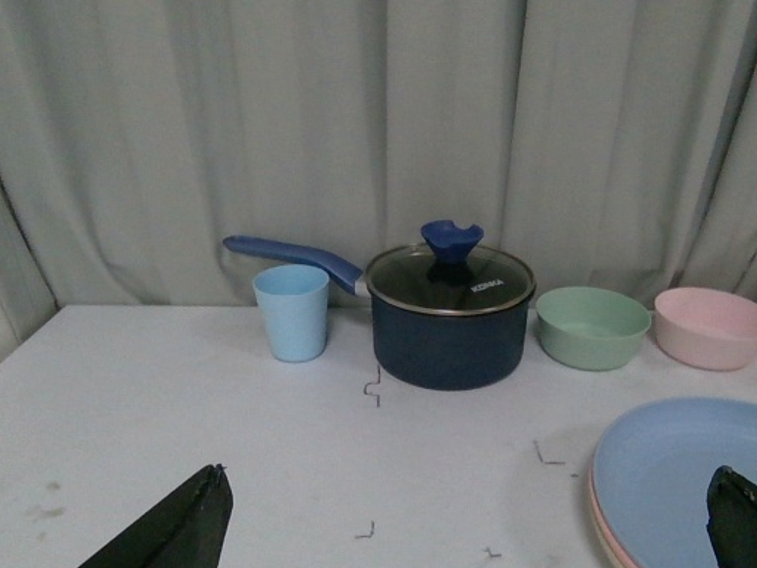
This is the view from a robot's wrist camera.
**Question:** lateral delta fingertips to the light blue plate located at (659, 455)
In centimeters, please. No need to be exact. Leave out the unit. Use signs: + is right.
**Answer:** +19

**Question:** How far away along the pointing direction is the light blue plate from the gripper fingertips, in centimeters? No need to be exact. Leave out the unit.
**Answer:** 28

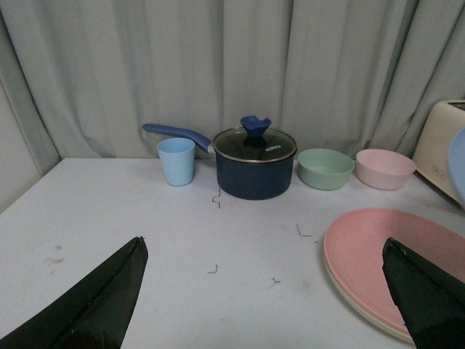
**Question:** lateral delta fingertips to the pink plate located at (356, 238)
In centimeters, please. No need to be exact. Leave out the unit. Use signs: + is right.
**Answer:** +19

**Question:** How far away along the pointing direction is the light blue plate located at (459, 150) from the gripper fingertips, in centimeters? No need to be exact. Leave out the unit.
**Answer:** 24

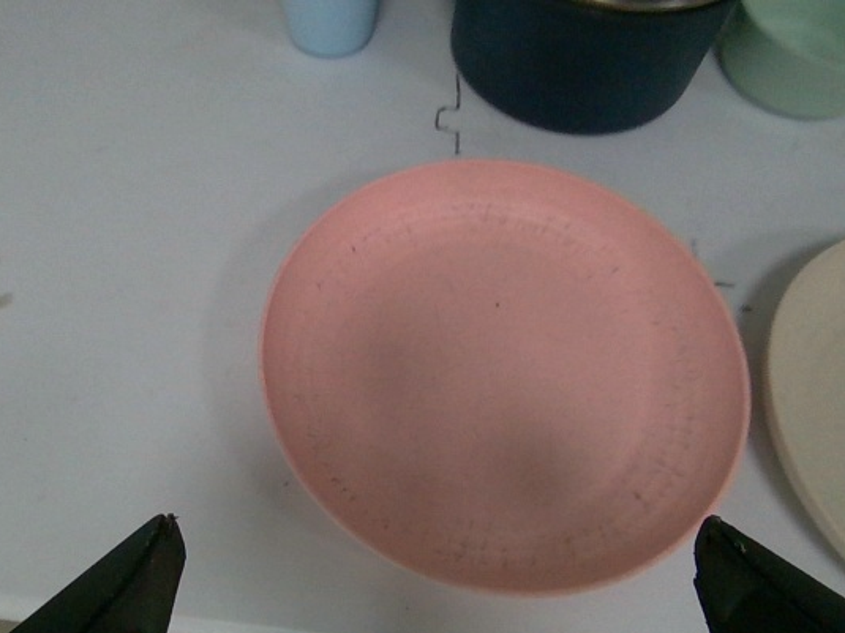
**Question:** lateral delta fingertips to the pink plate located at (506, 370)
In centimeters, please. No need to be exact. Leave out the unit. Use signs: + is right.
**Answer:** +6

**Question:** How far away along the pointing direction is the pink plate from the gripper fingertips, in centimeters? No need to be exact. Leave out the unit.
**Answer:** 20

